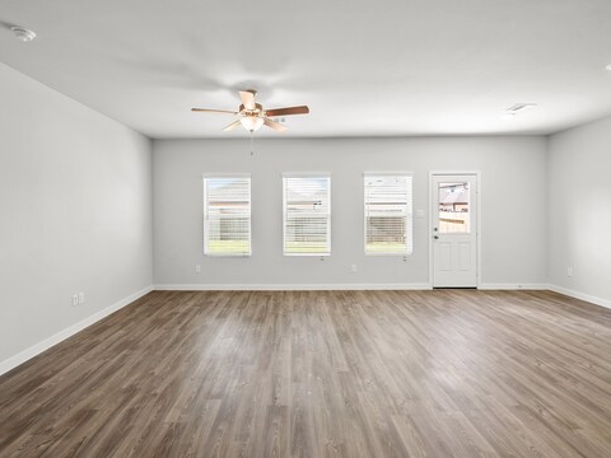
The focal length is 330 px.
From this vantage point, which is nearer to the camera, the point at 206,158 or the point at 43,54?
the point at 43,54

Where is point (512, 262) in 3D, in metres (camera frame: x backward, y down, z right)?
(-6.14, 0.61, 3.74)

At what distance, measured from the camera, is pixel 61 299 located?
3585mm

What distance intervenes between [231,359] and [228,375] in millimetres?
323

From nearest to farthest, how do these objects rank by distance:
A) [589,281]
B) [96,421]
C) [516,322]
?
1. [96,421]
2. [516,322]
3. [589,281]

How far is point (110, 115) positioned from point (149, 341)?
3.13 meters

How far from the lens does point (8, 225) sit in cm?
291

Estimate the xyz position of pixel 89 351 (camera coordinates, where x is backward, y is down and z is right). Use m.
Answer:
(-3.23, 1.24, -2.18)

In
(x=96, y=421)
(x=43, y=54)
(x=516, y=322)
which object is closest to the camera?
(x=96, y=421)

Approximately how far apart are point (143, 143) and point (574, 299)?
7.57 metres

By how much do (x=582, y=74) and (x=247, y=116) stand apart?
3.42 metres

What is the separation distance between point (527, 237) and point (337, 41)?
17.6 feet

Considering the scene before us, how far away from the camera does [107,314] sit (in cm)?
443

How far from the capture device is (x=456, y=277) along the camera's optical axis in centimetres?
613

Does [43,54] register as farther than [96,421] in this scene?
Yes

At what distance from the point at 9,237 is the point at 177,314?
2125 mm

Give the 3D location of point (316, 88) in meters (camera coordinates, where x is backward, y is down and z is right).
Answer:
(-3.61, -1.54, 0.11)

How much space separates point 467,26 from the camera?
8.09 ft

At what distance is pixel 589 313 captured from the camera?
4.66m

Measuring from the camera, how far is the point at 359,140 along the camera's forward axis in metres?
6.04

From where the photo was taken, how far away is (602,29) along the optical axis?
2575mm

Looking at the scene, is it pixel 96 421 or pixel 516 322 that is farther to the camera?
pixel 516 322

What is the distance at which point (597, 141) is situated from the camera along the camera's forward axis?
5.13 metres
